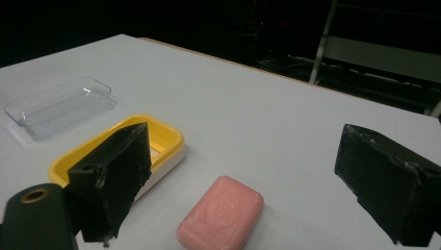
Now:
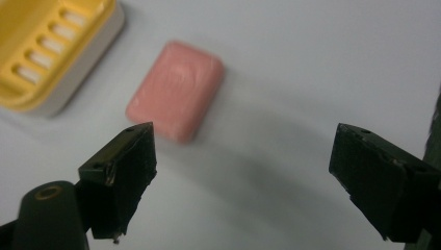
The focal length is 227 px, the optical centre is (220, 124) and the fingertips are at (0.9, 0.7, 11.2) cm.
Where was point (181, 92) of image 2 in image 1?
[230, 219]
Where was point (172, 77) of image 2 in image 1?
[222, 205]
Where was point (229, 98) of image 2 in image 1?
[265, 233]
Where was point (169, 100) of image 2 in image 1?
[218, 224]
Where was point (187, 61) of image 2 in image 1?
[236, 193]
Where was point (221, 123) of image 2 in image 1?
out of view
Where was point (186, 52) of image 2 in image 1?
[235, 185]
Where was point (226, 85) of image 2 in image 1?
[263, 220]
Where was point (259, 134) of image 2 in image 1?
out of view
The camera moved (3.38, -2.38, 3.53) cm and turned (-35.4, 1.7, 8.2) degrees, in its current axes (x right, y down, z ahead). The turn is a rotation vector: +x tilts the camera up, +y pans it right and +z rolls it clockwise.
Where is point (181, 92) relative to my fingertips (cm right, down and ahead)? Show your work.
In image 1: (230, 219)
Lens distortion: small
Corrected for the turn = (230, 219) rotated by (35.4, -1.7, -8.2) degrees = (225, 72)
Shift in x = 225 − 181 = 44 px
Pixels from centre = 225 − 220 = 5 px
Depth = (focal length × move right − pixels from centre × move ahead) ÷ shift = (227 × 3.38 − 5 × 3.53) ÷ 44 = (767.26 − 17.65) ÷ 44 = 749.61 ÷ 44 = 17.0 cm
Right of the camera = (x − centre x) × depth ÷ focal length = (181 − 220) × 17.0 ÷ 227 = -2.9 cm
Down from the camera = (y − centre y) × depth ÷ focal length = (92 − 124) × 17.0 ÷ 227 = -2.4 cm
Offset = (right, down, depth) − fingertips = (-2.9, -2.4, 17.0) − (0.9, 0.7, 11.2) = (-3.8, -3.1, 5.8) cm
Between the fingers? no
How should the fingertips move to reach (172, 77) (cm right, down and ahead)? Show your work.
In image 1: (222, 205)
Lens distortion: small
Corrected for the turn = (222, 205) rotated by (35.4, -1.7, -8.2) degrees = (216, 60)
Shift in x = 216 − 172 = 44 px
Pixels from centre = 216 − 220 = -4 px
Depth = (focal length × move right − pixels from centre × move ahead) ÷ shift = (227 × 3.38 − (-4) × 3.53) ÷ 44 = (767.26 − (-14.12)) ÷ 44 = 781.38 ÷ 44 = 17.8 cm
Right of the camera = (x − centre x) × depth ÷ focal length = (172 − 220) × 17.8 ÷ 227 = -3.8 cm
Down from the camera = (y − centre y) × depth ÷ focal length = (77 − 124) × 17.8 ÷ 227 = -3.7 cm
Offset = (right, down, depth) − fingertips = (-3.8, -3.7, 17.8) − (0.9, 0.7, 11.2) = (-4.7, -4.4, 6.6) cm
Between the fingers? no
